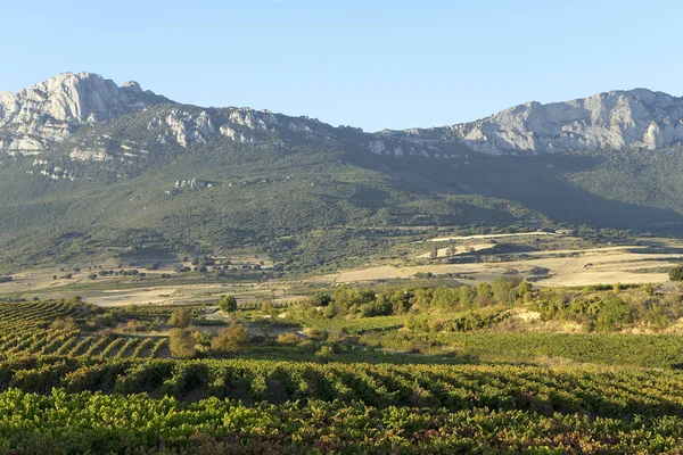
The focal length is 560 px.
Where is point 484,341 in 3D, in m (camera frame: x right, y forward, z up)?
(15.34, 59.84, -12.28)

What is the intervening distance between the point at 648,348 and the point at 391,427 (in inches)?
1607

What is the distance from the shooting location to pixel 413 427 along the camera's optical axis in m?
19.1

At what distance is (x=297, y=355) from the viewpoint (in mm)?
52219

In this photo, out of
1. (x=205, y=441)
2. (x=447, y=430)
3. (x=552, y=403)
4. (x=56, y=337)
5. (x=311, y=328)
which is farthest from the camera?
(x=311, y=328)

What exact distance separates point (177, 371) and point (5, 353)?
71.9 feet

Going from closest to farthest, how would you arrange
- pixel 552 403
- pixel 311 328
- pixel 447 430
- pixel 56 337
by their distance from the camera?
pixel 447 430, pixel 552 403, pixel 56 337, pixel 311 328

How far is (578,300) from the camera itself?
217 feet

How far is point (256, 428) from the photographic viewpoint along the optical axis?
655 inches

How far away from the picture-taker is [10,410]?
63.2 feet

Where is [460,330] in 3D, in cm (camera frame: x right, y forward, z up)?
(1507, 7062, -1306)

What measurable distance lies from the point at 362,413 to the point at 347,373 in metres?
8.93

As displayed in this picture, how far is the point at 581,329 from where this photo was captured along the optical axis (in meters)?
62.1

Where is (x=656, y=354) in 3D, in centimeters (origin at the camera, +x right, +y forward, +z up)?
(2713, 4803, -1094)

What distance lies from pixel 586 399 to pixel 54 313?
71211 millimetres

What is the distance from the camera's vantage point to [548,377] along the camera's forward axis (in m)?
31.3

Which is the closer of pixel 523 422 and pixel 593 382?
pixel 523 422

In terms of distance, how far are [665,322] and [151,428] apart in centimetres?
5731

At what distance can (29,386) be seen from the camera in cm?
2611

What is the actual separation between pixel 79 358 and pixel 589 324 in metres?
52.2

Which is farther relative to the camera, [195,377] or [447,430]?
[195,377]

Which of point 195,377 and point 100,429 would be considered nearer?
point 100,429

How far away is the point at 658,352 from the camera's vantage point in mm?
48562
